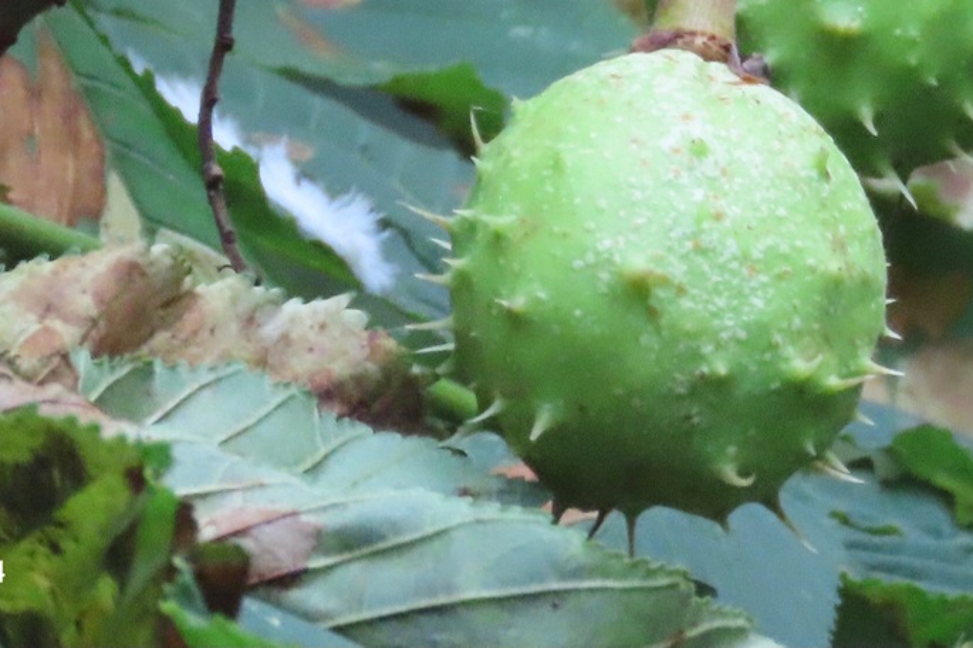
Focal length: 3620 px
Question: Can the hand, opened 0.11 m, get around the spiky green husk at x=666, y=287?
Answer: yes

